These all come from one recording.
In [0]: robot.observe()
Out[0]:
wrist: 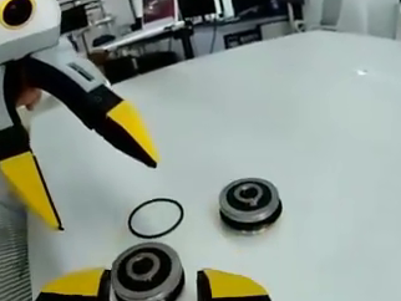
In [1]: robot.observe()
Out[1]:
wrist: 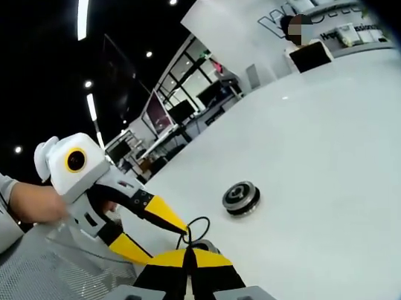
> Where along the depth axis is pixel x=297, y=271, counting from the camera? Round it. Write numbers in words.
seven centimetres
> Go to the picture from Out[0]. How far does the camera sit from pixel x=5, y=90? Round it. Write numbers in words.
fourteen centimetres
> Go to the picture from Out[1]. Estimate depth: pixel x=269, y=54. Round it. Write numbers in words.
one hundred eighty-four centimetres
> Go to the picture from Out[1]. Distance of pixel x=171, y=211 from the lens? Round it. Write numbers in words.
fourteen centimetres
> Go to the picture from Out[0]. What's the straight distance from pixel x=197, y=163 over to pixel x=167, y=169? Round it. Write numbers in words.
three centimetres
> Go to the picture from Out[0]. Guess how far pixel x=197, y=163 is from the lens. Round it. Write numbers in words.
twenty-six centimetres
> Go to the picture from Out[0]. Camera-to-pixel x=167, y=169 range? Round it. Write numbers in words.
twenty-five centimetres
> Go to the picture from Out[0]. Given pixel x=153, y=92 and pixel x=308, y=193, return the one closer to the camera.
pixel x=308, y=193
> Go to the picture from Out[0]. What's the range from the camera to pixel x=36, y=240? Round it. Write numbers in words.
eighteen centimetres
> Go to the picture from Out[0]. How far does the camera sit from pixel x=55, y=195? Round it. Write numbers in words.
twenty-four centimetres
